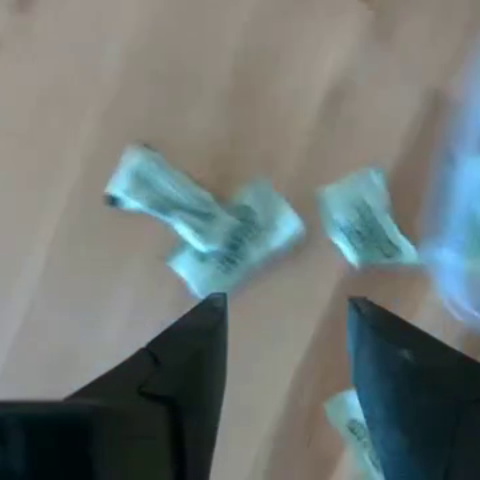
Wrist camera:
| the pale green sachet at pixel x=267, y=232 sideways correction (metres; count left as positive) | +0.004 |
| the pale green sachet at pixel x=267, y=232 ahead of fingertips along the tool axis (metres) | 0.097 |
